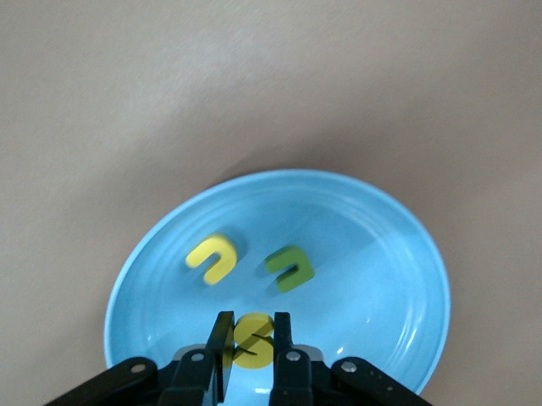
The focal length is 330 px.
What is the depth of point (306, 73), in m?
0.174
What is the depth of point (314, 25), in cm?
16.8
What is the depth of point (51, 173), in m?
0.169
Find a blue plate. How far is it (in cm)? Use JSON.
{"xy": [373, 304], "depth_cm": 20.6}
